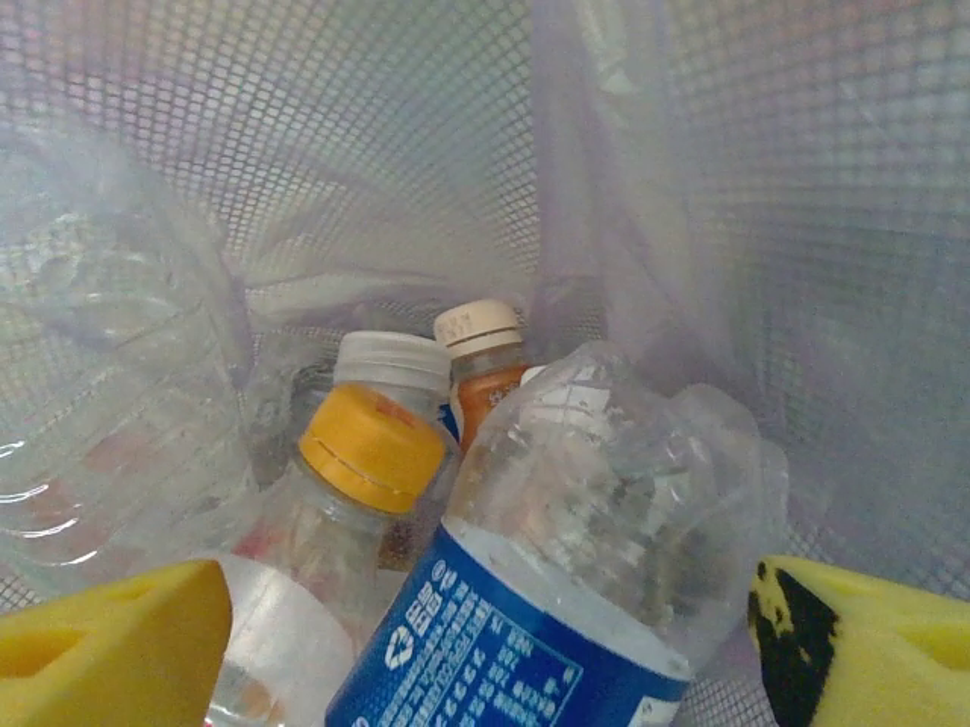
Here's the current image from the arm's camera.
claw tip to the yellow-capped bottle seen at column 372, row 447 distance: 4.5 cm.
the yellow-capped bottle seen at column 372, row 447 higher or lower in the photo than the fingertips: Higher.
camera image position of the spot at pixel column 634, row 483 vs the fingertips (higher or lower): Higher.
